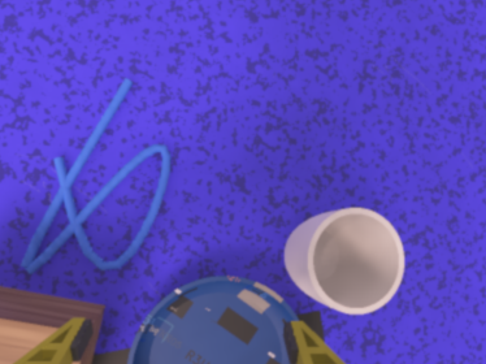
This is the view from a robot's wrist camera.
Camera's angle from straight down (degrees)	17
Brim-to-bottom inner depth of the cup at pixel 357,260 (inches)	1.7
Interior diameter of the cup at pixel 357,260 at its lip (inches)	1.7
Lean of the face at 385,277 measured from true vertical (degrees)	1
